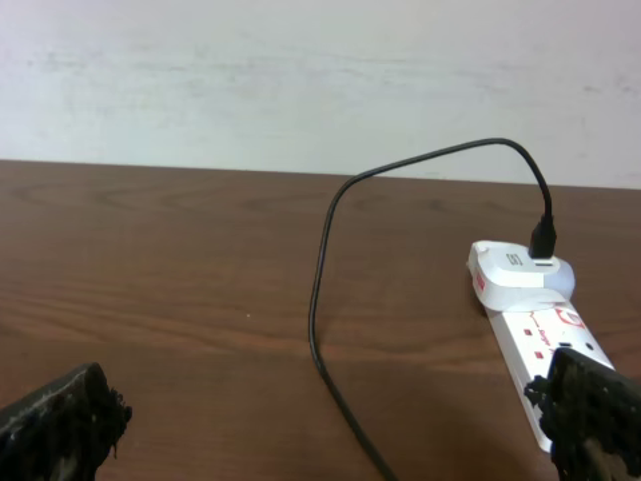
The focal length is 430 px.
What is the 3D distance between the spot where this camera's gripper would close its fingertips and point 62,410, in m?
0.049

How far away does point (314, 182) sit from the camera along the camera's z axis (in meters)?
0.579

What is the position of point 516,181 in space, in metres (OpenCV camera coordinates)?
(0.277, -0.084, 0.614)

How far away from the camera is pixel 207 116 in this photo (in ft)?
1.952

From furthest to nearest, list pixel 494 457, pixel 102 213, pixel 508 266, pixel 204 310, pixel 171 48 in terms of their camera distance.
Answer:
pixel 171 48 → pixel 102 213 → pixel 204 310 → pixel 508 266 → pixel 494 457

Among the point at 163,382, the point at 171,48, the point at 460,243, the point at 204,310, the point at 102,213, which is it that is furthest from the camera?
the point at 171,48

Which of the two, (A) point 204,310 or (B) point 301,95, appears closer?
(A) point 204,310

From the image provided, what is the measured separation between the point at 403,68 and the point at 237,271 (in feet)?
1.107

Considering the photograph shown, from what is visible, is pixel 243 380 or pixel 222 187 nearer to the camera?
pixel 243 380

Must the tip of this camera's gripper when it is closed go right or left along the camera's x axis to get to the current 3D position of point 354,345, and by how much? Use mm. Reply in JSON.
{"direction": "right", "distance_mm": 27}

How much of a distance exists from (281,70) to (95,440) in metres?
0.539

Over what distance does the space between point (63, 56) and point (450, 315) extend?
57.0cm

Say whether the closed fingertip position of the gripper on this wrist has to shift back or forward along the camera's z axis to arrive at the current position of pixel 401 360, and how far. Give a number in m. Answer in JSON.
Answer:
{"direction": "forward", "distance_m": 0.224}

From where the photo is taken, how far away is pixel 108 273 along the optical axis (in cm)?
40.5

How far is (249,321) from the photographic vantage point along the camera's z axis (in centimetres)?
35.1

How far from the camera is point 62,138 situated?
617mm

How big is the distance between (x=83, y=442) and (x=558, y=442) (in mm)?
95

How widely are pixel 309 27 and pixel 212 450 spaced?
1.559ft

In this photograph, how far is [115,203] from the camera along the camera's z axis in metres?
0.527

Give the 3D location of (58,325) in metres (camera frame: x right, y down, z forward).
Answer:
(-0.211, 0.068, 0.345)

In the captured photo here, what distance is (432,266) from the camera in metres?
0.416

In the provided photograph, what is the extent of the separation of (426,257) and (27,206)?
47.3 cm

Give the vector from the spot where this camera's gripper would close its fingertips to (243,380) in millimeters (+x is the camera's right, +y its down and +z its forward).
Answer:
(-52, 63, 206)

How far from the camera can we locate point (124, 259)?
1.395 feet

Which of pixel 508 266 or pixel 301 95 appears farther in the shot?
pixel 301 95

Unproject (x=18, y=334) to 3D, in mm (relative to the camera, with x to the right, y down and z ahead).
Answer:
(-238, 74, 336)

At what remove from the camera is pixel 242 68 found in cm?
55.9
